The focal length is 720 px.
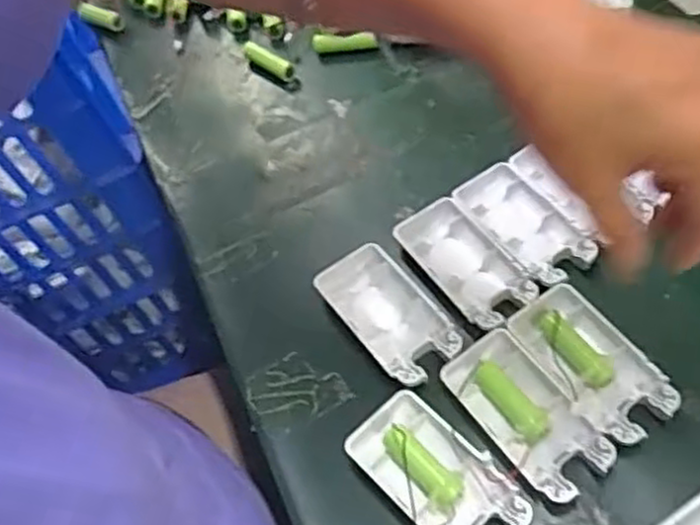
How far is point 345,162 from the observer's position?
1.684ft

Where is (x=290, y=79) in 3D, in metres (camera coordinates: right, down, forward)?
(-0.042, -0.142, 0.576)

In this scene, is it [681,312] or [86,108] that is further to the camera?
[86,108]

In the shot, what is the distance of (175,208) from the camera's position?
519 millimetres

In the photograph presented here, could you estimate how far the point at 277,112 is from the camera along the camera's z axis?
562 millimetres

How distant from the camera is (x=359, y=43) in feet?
1.89

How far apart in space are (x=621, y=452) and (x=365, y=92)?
327 millimetres

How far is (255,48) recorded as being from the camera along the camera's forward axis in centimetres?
59.6

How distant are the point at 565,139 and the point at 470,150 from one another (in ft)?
0.78

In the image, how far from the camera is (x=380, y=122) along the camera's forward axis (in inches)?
20.81

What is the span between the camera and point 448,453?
14.51 inches

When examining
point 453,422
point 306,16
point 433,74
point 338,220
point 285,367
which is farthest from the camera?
point 433,74

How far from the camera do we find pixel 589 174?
25.7 centimetres

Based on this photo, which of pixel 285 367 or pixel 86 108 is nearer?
pixel 285 367

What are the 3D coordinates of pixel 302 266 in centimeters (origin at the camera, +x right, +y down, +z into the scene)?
(-2.7, 0.2, 46.6)

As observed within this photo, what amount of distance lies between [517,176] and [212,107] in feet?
0.83

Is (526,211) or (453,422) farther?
(526,211)

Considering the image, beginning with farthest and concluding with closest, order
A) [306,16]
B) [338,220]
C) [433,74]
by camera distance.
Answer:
[433,74]
[338,220]
[306,16]

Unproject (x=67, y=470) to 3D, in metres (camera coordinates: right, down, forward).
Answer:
(-0.091, 0.069, 0.259)

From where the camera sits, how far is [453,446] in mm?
359

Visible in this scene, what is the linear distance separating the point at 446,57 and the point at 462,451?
0.32m

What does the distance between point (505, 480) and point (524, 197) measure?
183 mm
